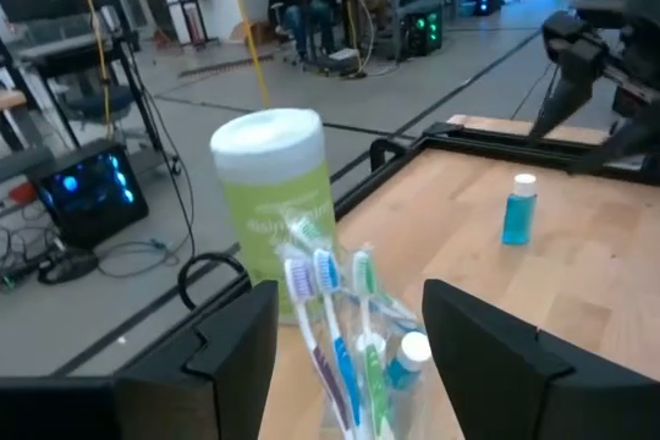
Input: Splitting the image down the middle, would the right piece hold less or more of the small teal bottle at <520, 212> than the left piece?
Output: more
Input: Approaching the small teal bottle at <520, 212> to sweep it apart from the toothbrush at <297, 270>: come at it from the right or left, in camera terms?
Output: left
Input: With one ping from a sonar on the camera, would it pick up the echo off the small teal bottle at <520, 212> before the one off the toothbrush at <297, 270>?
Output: no
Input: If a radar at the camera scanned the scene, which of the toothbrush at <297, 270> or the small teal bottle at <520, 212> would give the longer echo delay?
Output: the small teal bottle
